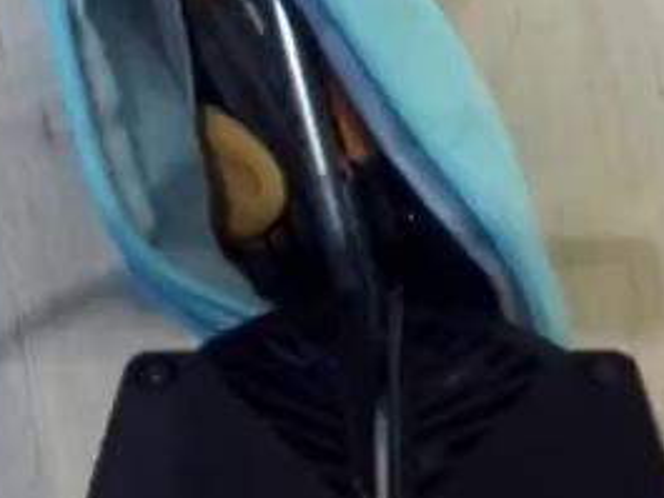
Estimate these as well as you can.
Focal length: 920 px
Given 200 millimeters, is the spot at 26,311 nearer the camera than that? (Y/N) N
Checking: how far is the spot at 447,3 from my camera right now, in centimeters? 28 centimeters
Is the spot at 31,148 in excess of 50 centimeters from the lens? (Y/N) N
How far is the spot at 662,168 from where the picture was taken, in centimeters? 28 centimeters
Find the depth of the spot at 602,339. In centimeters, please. 29 centimeters
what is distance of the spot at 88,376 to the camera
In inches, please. 11 inches
